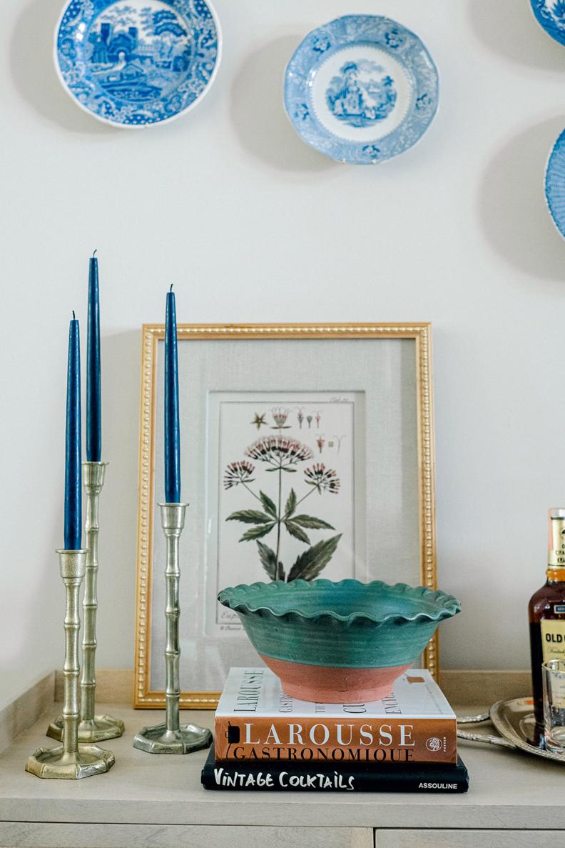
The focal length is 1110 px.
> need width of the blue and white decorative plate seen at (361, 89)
Approx. 20.6 cm.
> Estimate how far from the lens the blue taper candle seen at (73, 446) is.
Approx. 117.0 cm.
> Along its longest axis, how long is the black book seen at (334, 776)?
Approx. 27.1 cm.
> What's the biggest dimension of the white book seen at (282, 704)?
Approx. 24.4 cm.
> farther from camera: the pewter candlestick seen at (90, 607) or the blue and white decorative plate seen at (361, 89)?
The blue and white decorative plate.
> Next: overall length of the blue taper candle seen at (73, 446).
Approx. 25.0 cm.
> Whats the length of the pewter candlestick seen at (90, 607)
Approx. 32.2 cm.
